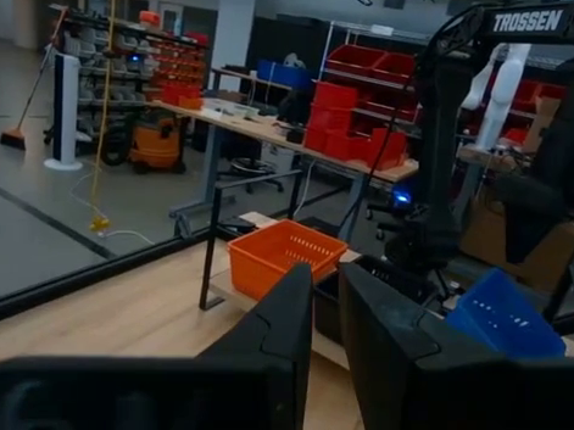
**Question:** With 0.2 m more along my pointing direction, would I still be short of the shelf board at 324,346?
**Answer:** Yep

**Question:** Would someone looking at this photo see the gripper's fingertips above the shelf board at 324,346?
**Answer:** Yep

